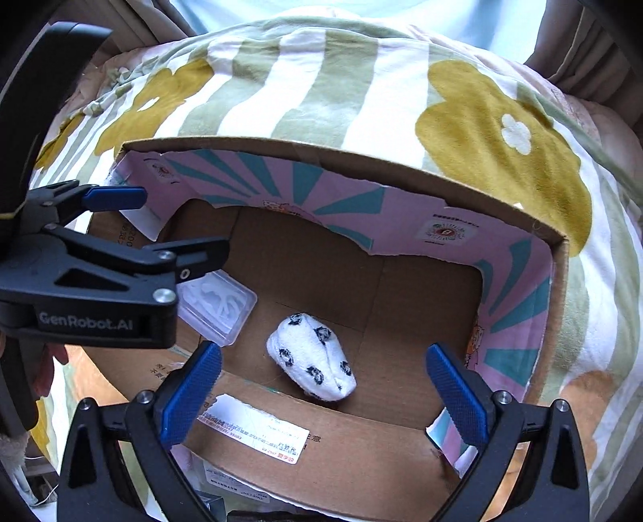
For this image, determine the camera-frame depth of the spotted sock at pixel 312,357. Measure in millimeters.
156 mm
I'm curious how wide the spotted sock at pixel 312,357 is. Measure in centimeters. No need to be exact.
4 cm
